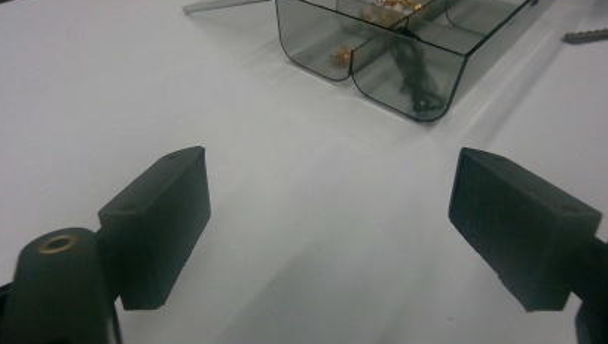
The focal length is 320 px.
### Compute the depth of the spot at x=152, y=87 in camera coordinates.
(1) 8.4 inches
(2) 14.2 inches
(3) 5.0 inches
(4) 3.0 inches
1

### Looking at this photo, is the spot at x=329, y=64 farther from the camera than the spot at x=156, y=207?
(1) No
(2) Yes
2

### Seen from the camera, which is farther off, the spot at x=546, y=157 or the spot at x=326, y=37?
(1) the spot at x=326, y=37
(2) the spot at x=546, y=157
1

